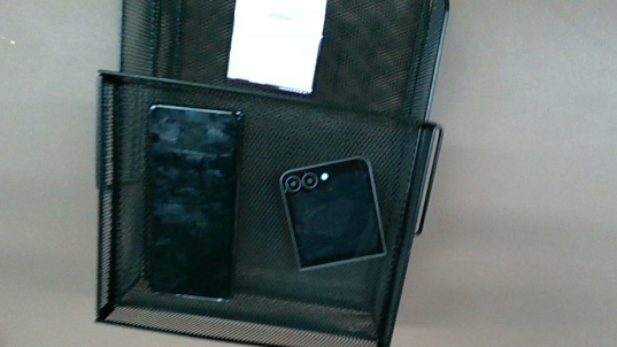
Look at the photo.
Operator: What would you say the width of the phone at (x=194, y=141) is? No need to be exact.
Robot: 0.07 meters
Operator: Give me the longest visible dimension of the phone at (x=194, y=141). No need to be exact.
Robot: 0.16 meters
